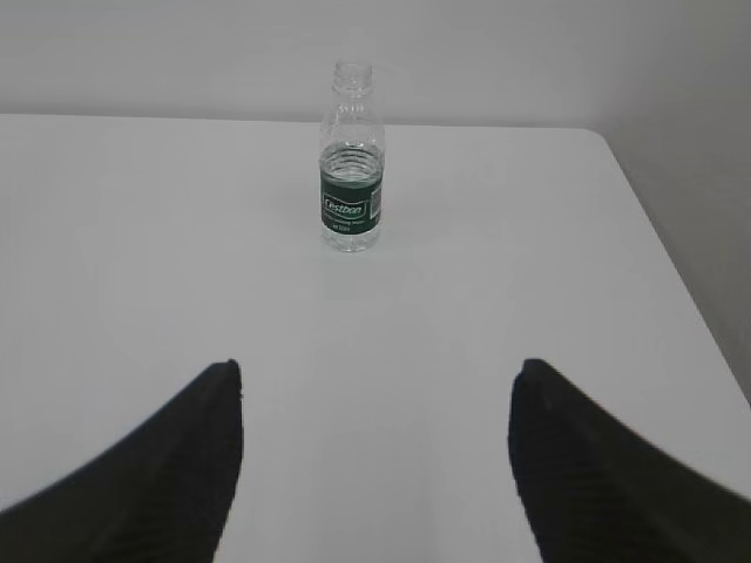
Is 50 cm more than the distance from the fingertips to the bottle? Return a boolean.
true
